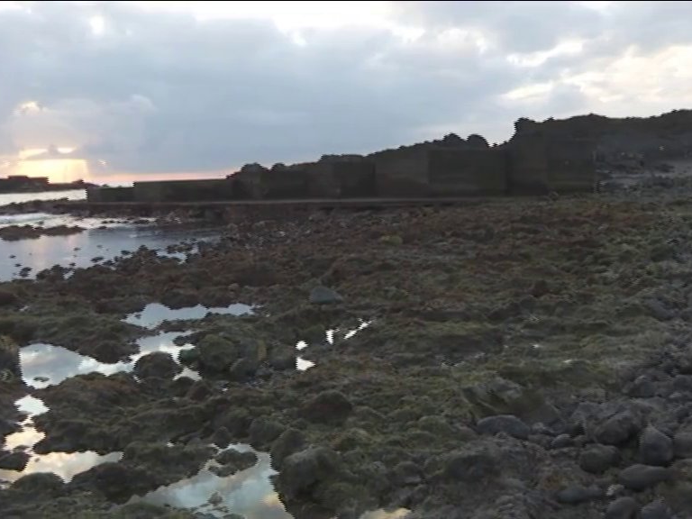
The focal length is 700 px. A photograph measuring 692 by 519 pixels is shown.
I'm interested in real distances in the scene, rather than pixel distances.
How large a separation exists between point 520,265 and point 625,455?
198 inches

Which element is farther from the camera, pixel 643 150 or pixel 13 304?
pixel 643 150

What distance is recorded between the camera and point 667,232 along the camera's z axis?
31.7ft

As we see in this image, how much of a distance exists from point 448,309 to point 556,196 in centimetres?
1224

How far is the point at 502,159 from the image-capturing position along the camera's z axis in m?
18.7

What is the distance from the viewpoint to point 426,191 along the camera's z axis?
1947 cm

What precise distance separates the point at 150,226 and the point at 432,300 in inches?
615

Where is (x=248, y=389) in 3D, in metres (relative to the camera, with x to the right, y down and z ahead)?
(-0.62, 0.82, 4.41)

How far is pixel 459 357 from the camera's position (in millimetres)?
5084

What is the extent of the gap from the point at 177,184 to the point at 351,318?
21.1 meters

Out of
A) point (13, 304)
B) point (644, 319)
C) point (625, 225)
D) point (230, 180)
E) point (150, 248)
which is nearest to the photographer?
point (644, 319)

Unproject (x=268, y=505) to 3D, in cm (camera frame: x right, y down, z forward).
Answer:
(-36, 113, 321)

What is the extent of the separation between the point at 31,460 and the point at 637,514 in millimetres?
2996

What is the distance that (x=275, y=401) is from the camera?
424cm

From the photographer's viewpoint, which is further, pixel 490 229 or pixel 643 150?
pixel 643 150

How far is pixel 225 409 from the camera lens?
13.6 feet

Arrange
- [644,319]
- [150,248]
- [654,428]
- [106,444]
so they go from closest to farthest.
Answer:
[654,428] < [106,444] < [644,319] < [150,248]

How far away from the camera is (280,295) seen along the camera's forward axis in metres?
7.58

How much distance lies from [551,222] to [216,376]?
7.83 metres

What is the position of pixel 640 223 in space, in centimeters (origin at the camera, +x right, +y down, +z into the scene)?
(452, -56, 1078)

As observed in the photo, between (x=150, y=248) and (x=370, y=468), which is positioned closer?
(x=370, y=468)

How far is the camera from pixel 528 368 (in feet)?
14.7

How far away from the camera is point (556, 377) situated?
4.31 metres
